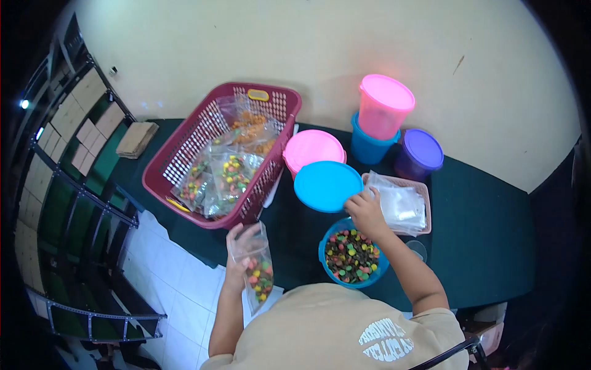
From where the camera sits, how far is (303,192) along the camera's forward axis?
535 millimetres

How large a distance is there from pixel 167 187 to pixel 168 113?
95.6cm

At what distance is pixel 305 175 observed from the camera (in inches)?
23.13

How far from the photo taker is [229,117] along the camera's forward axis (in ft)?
2.707

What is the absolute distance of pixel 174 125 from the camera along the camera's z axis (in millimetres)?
1226

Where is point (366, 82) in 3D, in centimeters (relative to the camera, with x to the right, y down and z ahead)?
(23.7, -36.6, 55.5)

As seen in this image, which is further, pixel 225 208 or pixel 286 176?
pixel 286 176

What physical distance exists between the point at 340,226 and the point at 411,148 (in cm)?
43.8

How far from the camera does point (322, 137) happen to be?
67.5 cm

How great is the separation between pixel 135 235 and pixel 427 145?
2.817 metres

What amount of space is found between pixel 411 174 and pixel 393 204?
0.631 feet

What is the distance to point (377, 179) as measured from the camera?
729mm

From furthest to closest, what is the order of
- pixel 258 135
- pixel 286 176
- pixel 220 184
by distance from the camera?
pixel 286 176, pixel 258 135, pixel 220 184

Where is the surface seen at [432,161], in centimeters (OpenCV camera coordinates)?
(56.5, -11.2, 64.3)

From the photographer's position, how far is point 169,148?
59.3cm

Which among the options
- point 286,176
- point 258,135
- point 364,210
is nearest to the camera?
point 364,210

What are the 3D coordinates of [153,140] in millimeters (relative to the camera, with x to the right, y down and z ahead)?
(-1190, -384, 1168)

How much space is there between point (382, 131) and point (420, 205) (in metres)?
0.359

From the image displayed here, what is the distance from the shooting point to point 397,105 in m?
0.560

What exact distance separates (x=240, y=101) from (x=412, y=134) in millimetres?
777

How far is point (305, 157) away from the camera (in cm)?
65.6

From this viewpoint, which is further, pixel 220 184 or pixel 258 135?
pixel 258 135
